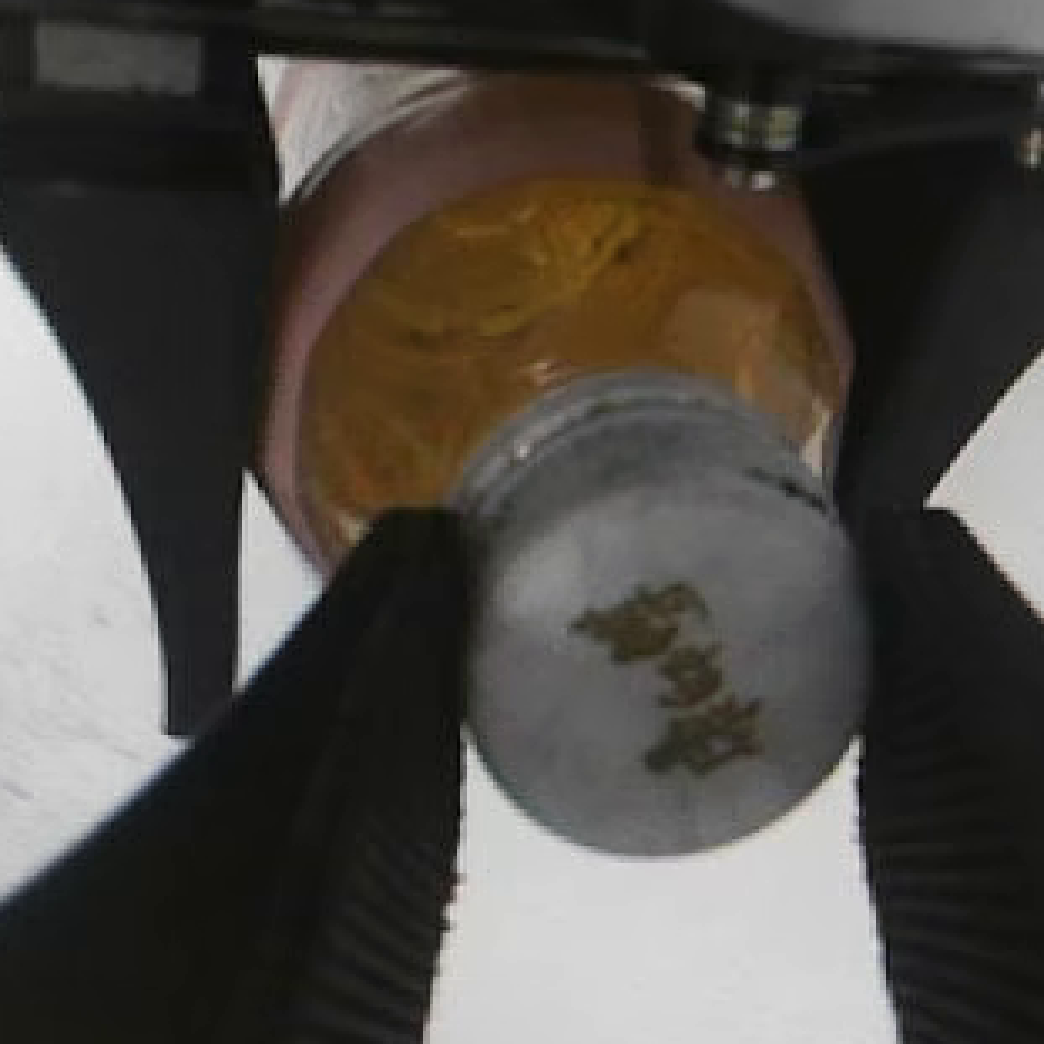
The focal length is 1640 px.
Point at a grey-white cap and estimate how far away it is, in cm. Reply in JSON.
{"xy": [666, 619], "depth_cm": 10.8}
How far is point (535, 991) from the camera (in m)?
0.380
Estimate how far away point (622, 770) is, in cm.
11.1
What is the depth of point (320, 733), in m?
0.088
